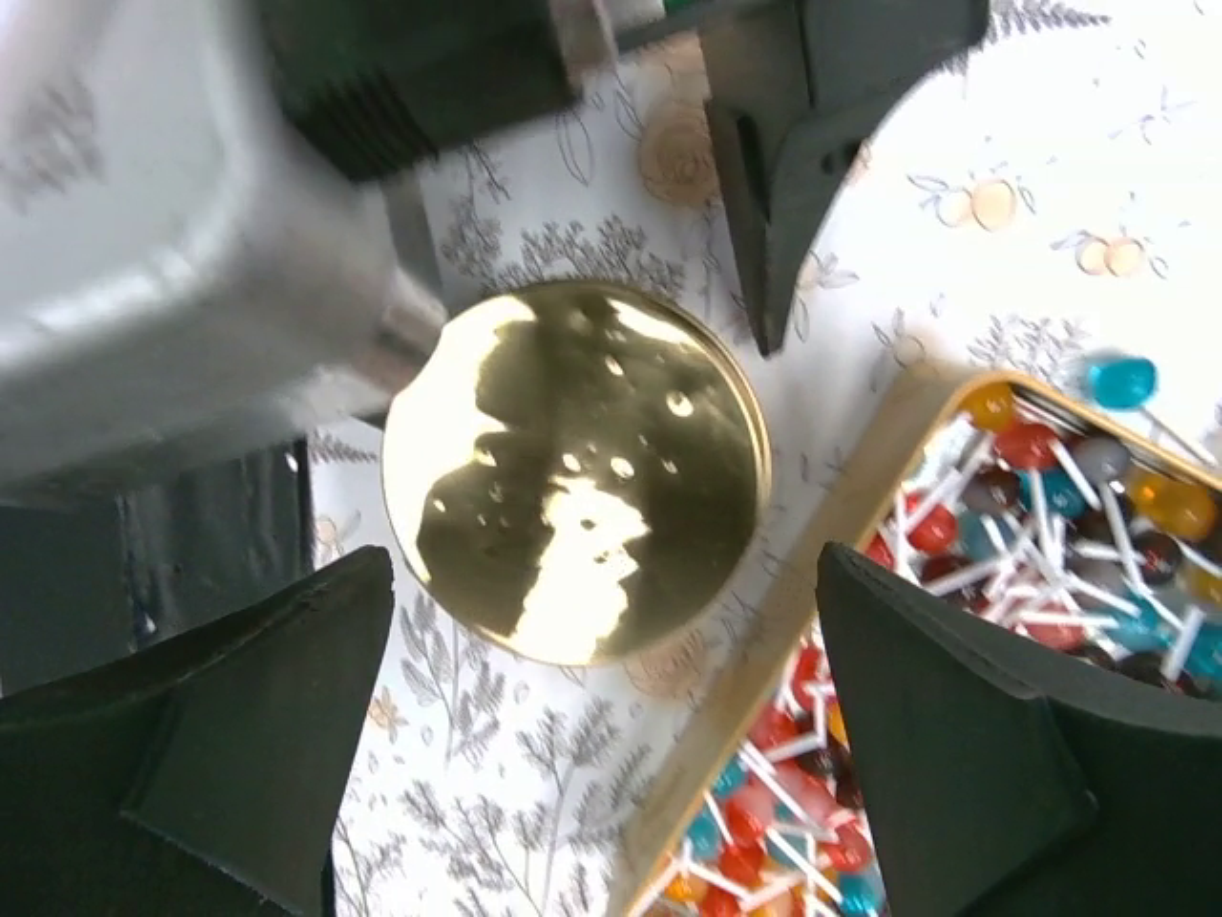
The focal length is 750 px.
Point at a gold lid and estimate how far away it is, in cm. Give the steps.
Location: (579, 459)
Opposite edges: (466, 624), (686, 314)
Size in pixels = sqrt((686 - 466)**2 + (624 - 314)**2) = 380 px
Physical size ~ 8.0 cm
Distance from the camera = focal length * physical size / size in pixels = 750 * 8.0 / 380 = 15.8 cm
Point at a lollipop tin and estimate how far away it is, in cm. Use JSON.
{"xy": [990, 488], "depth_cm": 19.5}
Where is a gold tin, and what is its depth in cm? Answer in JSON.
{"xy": [927, 396], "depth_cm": 18.0}
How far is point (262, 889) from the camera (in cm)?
9.3
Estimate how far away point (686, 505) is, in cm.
15.3
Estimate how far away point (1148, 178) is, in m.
0.190
